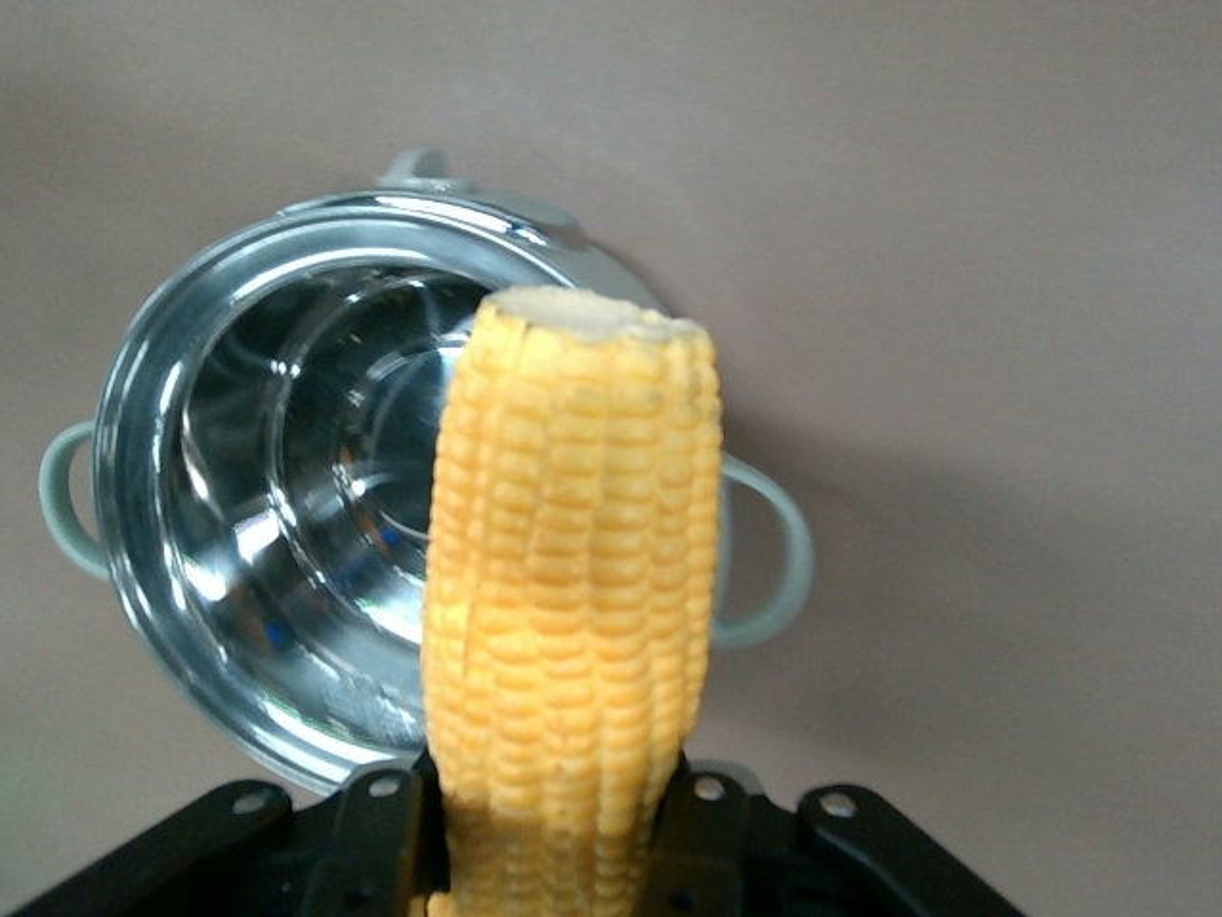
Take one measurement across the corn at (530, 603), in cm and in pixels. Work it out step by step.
Actual size ≈ 4.7 cm
Edge pixels: (427, 597), (709, 616)
Size in pixels = sqrt((709 - 427)^2 + (616 - 597)^2) = 283 px
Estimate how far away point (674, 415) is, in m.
0.115
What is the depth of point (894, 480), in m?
0.384
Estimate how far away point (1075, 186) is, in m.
0.340
